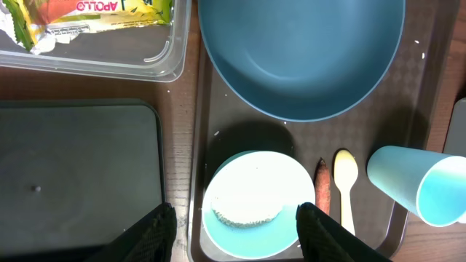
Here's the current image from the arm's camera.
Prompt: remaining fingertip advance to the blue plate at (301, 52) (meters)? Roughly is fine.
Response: 0.21 m

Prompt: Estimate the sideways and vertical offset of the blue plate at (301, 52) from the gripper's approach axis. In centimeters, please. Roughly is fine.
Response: 8 cm right, 4 cm up

